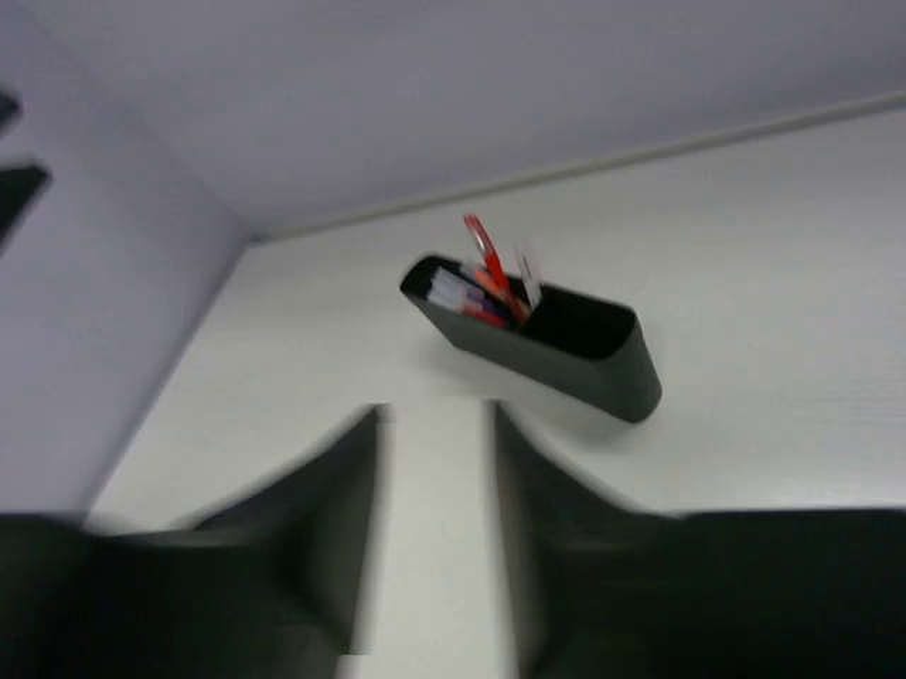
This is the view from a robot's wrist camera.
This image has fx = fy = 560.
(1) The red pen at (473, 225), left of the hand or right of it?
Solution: right
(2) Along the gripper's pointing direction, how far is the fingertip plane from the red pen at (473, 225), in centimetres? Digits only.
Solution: 29.4
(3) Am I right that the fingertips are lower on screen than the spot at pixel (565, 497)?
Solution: No
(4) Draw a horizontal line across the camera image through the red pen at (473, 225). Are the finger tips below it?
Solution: Yes
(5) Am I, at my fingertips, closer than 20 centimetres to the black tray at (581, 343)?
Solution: No
